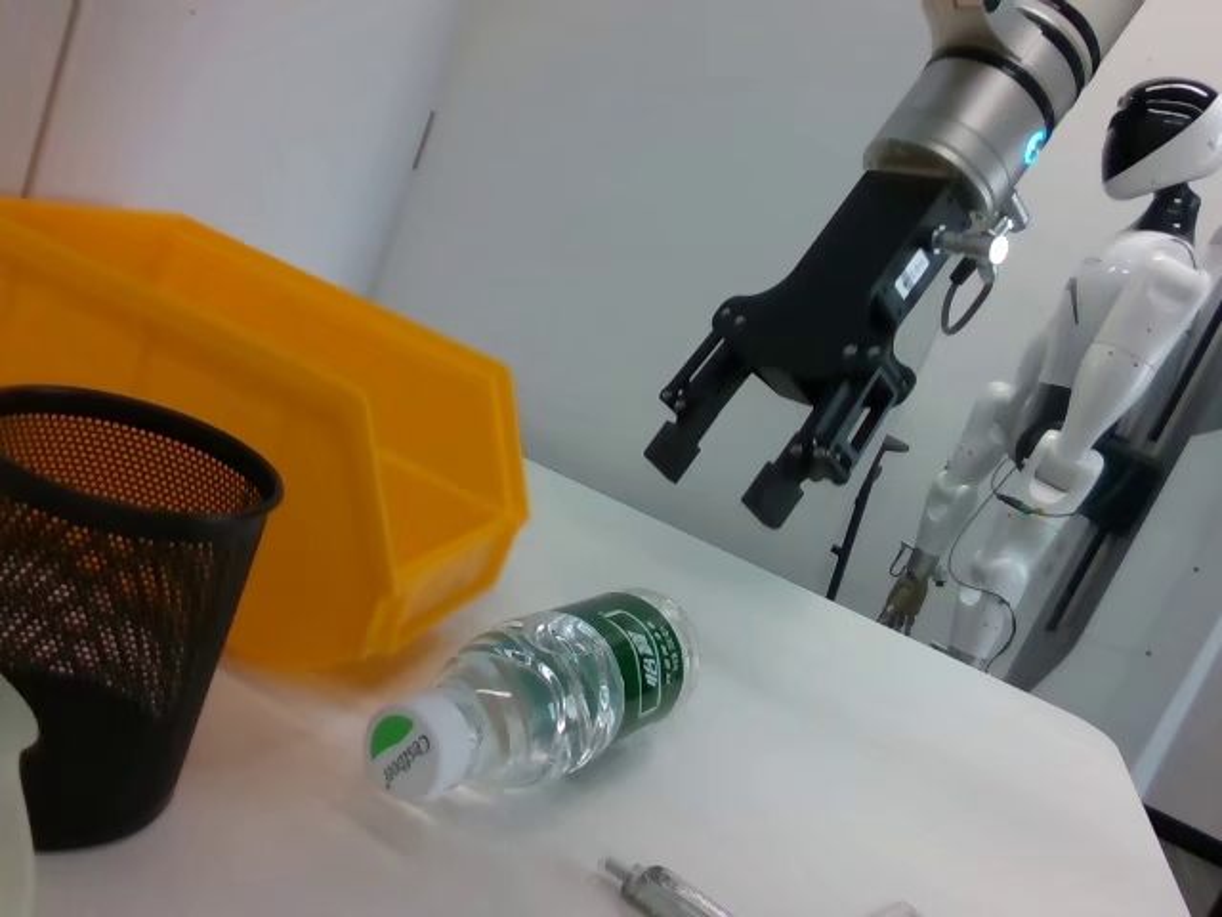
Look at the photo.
(1) Quick check: the cap near x=417, y=740 wider than 1.6 cm?
Solution: Yes.
(2) Quick check: the bottle near x=562, y=682 wider than 4 cm?
Solution: Yes.
(3) Give me the range from the camera to the bottle near x=562, y=682.
Solution: 41.1 cm.
